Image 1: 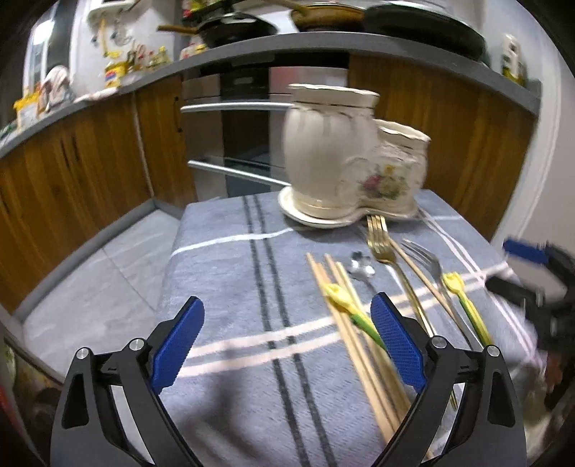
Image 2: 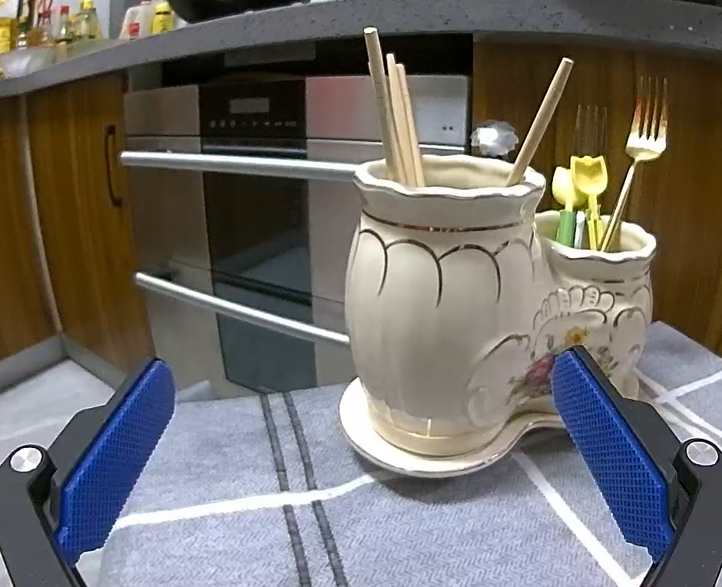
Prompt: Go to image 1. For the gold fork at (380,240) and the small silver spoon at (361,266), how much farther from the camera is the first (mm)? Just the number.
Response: 30

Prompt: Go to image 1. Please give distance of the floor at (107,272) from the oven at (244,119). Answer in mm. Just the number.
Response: 915

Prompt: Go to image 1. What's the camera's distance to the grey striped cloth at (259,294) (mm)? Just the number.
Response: 179

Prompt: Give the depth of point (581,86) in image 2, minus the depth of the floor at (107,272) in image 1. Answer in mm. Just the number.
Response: -393

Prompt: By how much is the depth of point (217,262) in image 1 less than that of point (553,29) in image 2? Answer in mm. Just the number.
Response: 152

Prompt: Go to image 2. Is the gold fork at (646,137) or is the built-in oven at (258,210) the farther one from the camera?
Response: built-in oven

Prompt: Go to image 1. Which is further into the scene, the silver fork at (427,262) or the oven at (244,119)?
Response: oven

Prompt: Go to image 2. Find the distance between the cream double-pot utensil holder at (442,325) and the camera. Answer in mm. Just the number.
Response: 183

